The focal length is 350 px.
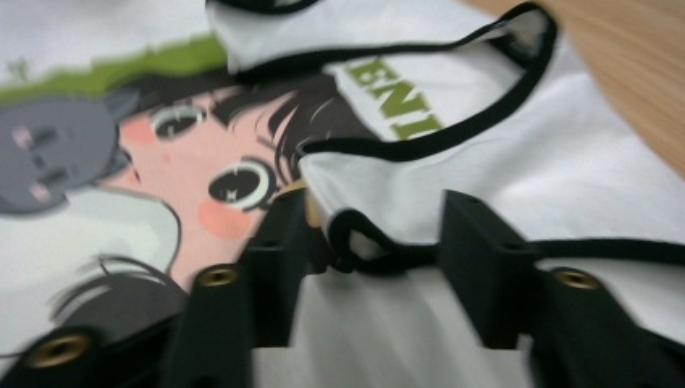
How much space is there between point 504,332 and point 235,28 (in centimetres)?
17.6

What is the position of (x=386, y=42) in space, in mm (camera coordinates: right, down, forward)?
(26, -88, 204)

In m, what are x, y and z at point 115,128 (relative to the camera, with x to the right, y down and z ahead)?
(-0.099, -0.028, 0.152)

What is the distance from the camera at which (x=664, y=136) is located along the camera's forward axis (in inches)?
6.90

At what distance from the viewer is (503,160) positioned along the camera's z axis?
139mm

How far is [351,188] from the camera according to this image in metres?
0.122

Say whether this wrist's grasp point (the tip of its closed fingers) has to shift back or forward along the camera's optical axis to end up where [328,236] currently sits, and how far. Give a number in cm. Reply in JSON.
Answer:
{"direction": "back", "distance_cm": 1.9}

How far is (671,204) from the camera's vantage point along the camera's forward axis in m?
0.134

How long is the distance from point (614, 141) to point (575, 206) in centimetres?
3.9

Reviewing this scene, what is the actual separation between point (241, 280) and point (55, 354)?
29 mm

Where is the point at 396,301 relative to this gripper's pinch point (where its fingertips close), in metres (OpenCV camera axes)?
(0.009, 0.029, 0.005)

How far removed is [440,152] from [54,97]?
17.7 centimetres

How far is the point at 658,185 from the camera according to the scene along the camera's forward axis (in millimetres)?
139

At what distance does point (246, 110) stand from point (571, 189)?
0.144 metres

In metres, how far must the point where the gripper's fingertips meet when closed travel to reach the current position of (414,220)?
0.015

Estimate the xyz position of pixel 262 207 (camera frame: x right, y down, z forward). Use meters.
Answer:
(-0.030, 0.005, 0.132)

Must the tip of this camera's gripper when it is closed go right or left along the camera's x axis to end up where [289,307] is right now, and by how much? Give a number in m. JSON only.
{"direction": "left", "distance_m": 0.020}

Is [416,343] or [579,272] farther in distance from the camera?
[416,343]

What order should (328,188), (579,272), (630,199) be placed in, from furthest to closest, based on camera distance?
(630,199) → (328,188) → (579,272)

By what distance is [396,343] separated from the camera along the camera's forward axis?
109 mm

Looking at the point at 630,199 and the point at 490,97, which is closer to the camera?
the point at 630,199

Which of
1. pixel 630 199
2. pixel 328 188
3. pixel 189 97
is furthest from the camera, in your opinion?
pixel 189 97

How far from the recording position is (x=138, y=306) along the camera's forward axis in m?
0.109

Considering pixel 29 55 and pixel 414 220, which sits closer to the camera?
pixel 414 220

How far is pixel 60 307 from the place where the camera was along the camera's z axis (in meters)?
0.108

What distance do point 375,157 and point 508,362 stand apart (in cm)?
7.9

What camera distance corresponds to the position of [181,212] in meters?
0.129
